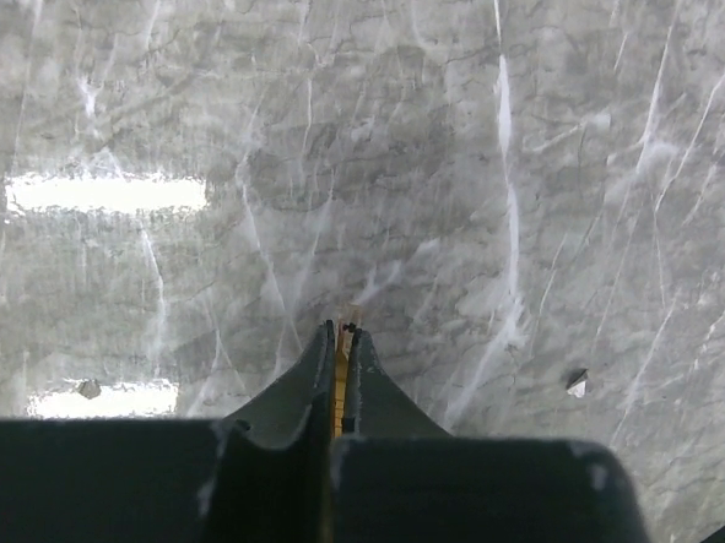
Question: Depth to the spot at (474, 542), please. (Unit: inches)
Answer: 1.1 inches

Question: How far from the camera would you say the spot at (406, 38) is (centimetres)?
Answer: 15.6 centimetres

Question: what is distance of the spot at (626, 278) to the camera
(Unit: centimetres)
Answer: 18.7 centimetres

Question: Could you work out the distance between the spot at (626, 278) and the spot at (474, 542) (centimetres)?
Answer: 18.6 centimetres

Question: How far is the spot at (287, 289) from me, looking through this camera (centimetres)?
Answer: 15.9 centimetres

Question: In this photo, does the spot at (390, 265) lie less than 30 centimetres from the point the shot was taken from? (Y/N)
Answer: Y

